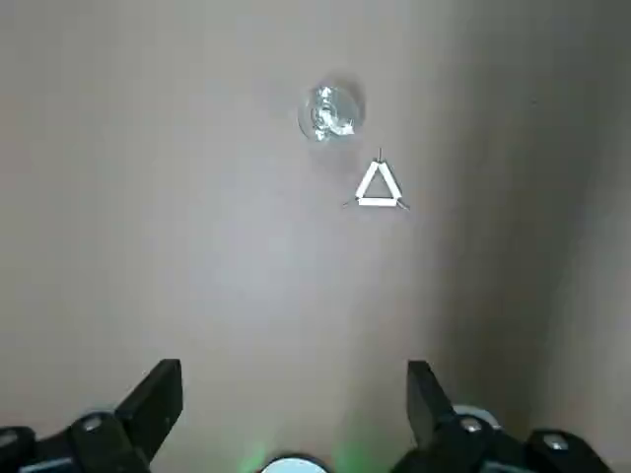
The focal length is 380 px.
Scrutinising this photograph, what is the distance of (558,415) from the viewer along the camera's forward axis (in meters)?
0.631

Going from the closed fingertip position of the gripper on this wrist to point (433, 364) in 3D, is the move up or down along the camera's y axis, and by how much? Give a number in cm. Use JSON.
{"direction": "down", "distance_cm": 15.1}

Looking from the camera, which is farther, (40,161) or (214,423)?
(214,423)

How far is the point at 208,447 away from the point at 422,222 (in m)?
0.575

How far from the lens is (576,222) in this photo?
0.551 metres

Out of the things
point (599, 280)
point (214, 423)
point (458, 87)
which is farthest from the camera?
point (214, 423)

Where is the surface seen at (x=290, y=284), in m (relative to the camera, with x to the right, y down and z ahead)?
(-0.043, 0.068, 0.619)

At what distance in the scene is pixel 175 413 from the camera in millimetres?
134

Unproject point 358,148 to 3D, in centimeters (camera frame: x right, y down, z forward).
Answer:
(6.0, -13.6, 55.5)

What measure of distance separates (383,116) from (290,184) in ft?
0.545

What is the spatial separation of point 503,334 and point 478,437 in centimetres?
58.4

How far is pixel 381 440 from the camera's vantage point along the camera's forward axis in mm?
678

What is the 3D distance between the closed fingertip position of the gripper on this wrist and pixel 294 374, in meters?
0.537

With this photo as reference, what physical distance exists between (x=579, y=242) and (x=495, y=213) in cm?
13.1

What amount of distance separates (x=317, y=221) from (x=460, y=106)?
10.20 inches

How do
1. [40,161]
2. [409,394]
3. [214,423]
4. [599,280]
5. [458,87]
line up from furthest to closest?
[214,423], [40,161], [599,280], [458,87], [409,394]

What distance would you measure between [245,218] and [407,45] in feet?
1.112

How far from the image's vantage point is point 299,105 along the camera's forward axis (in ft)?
1.799

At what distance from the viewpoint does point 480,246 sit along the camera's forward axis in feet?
1.883

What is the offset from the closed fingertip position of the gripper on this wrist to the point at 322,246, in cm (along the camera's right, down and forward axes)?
(1.7, -4.3, 44.2)

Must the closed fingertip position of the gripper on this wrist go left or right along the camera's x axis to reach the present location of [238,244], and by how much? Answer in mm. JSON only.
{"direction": "left", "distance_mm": 118}

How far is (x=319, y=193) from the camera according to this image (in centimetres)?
57.7

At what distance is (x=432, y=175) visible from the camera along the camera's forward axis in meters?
0.555

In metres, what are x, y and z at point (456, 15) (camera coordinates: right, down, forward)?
(0.184, -0.300, 0.500)

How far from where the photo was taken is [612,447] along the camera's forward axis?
25.04 inches

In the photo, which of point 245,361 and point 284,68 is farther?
point 245,361

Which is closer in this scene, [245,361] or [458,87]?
[458,87]
